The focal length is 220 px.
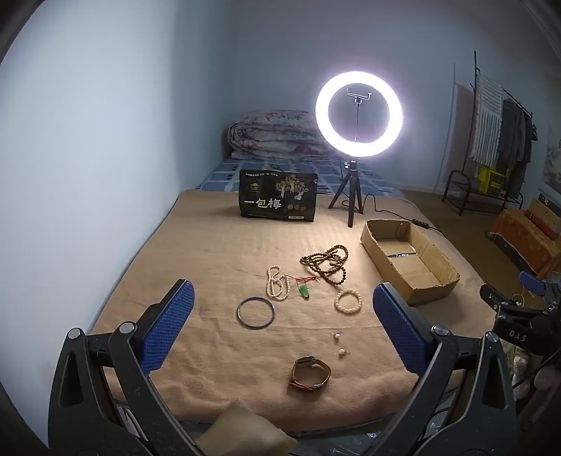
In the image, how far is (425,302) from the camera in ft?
1.227

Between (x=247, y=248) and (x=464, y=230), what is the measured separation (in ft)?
5.780

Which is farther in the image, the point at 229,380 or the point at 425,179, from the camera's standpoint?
the point at 425,179

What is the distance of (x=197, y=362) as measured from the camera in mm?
268

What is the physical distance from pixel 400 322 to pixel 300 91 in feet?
6.044

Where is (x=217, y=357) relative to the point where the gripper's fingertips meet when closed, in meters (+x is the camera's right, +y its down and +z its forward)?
(-0.100, 0.179, 0.152)

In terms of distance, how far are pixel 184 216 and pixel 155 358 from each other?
642 mm

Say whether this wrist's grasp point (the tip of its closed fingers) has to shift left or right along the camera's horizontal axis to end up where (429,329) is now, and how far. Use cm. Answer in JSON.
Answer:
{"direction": "right", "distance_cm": 6.0}

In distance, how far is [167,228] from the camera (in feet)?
1.905

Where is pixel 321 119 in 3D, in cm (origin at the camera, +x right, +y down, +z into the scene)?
(11.6, -29.6, 56.8)

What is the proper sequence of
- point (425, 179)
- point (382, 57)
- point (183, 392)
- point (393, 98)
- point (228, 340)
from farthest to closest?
point (425, 179) > point (382, 57) > point (393, 98) > point (228, 340) > point (183, 392)

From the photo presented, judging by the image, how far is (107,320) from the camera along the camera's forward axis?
11.29 inches

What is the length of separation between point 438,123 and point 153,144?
7.879ft

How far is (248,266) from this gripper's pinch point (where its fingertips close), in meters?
0.359

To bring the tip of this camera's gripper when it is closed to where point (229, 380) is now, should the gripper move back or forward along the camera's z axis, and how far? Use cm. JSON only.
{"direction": "forward", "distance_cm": 12.0}

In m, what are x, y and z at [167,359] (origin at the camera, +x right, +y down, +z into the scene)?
(-0.183, 0.221, 0.261)

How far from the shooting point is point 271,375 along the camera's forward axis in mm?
265

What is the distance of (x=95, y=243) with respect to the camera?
32.6 centimetres

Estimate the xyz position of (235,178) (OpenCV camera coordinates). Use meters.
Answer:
(-0.231, -0.220, 1.051)

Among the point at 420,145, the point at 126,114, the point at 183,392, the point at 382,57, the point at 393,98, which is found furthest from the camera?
the point at 420,145

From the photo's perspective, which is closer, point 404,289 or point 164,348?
point 164,348

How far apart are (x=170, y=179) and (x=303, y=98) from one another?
54.07 inches

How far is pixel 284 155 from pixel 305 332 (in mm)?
1198

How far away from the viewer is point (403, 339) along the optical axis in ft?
0.236

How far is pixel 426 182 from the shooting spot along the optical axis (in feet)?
6.430

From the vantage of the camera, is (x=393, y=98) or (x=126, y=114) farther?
(x=393, y=98)

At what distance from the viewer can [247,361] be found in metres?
0.283
